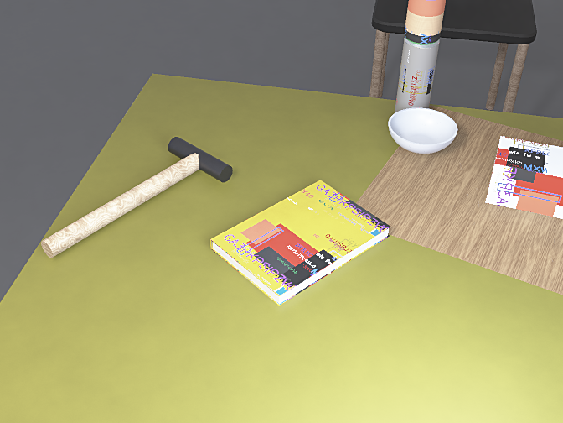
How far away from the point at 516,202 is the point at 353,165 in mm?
236

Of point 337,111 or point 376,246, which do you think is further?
point 337,111

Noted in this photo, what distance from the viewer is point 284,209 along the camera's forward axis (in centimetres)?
102.3

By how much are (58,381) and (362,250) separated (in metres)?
0.407

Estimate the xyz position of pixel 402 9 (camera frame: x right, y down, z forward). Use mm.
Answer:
(339, -564, 2139)

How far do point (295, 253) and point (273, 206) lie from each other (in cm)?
9.8

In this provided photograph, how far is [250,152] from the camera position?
1155mm

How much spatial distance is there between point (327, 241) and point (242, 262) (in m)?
0.116

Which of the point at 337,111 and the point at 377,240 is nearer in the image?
the point at 377,240

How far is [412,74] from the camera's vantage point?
46.33 inches

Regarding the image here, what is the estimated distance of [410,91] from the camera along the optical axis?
1195mm

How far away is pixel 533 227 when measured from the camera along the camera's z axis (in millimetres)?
1028

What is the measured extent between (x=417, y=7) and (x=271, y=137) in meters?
0.289

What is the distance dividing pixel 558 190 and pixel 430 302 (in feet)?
0.833

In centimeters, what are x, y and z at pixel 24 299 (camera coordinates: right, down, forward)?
(-31.0, 10.6, 90.8)

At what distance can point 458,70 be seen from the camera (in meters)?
2.822

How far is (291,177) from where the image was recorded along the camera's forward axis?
3.631 ft

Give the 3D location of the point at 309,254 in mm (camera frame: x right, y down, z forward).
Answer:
(35, 54, 954)

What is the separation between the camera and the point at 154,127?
1.203 metres

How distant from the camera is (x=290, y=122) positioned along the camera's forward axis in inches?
48.11
